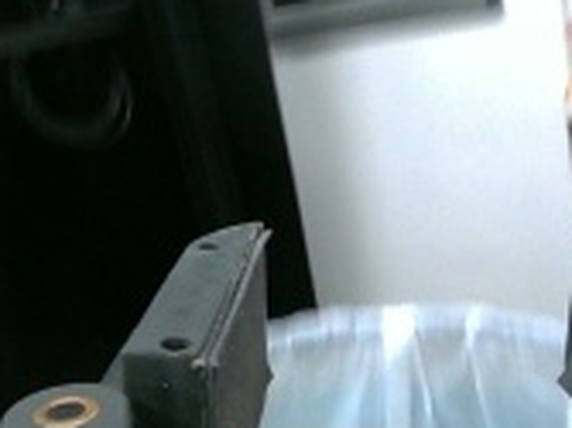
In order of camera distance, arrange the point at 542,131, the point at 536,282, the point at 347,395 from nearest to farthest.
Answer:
the point at 347,395, the point at 542,131, the point at 536,282

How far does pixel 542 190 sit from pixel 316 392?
1.272 metres

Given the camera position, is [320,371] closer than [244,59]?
Yes

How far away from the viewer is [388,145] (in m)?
1.705

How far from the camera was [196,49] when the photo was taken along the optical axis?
171.1 centimetres

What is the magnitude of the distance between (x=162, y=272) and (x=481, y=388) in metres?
1.531

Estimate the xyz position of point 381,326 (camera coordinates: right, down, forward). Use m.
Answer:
(0.044, 0.051, 0.330)

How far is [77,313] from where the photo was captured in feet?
5.410

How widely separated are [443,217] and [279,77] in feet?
1.777

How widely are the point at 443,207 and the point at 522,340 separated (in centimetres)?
139.6

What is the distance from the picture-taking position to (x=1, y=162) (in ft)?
4.915

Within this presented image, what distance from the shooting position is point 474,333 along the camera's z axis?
31.0 centimetres

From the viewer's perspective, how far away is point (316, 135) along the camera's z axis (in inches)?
72.33

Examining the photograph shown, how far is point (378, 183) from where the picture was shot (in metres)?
1.765

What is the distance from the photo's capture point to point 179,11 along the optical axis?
5.467 ft

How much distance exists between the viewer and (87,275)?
165.6cm

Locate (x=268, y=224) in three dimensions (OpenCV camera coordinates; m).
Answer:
(-0.037, 0.026, 1.832)

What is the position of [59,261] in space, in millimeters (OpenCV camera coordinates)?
(-468, 102, 1606)

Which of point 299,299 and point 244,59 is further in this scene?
point 299,299

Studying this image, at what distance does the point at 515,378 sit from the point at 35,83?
141.5cm

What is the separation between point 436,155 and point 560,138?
290mm

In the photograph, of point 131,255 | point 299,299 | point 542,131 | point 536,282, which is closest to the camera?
point 542,131

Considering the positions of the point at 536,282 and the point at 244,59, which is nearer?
the point at 536,282
